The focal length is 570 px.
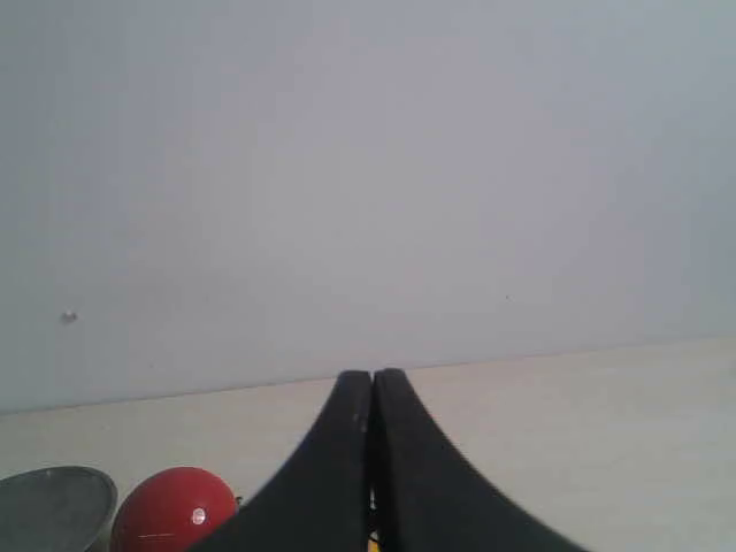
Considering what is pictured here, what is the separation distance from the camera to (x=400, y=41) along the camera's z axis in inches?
22.56

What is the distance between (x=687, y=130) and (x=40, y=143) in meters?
0.689

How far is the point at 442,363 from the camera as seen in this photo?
692 mm

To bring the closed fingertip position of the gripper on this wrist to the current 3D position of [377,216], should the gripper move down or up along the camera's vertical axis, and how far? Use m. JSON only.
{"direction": "up", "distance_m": 0.077}

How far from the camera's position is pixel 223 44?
1.917 feet

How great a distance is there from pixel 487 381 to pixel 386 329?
129mm

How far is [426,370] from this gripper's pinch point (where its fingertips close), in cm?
58.4

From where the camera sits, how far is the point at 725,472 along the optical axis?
45.0 cm

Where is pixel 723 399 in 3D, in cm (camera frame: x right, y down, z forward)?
(34.1, 13.8, 54.6)

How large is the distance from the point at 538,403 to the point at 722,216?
28.3cm

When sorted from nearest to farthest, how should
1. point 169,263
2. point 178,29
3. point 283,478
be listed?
point 283,478, point 178,29, point 169,263

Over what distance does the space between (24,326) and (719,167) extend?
81.9 centimetres

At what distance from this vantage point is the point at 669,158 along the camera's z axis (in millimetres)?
597

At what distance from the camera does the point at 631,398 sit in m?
0.569

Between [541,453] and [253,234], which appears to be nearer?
[541,453]

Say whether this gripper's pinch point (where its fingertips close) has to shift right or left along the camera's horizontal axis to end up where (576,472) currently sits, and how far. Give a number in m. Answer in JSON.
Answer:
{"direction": "right", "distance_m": 0.173}

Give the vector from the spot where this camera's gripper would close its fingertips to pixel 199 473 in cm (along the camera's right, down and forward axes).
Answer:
(-12.8, 13.2, 31.3)

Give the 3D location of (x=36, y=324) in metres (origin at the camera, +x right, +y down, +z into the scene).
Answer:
(-0.408, 0.086, 0.707)

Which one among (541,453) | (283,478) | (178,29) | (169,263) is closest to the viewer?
(283,478)

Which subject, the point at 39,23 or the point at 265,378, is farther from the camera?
the point at 265,378

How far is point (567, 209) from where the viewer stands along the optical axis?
2.035 feet

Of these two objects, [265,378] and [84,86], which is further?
[265,378]

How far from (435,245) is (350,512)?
1.903 feet

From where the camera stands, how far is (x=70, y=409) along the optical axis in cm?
74.0

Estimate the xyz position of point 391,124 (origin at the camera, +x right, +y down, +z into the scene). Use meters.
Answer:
(0.027, -0.138, 0.601)

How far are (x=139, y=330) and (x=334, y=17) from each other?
43.2 cm

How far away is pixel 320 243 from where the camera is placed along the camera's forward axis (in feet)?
2.129
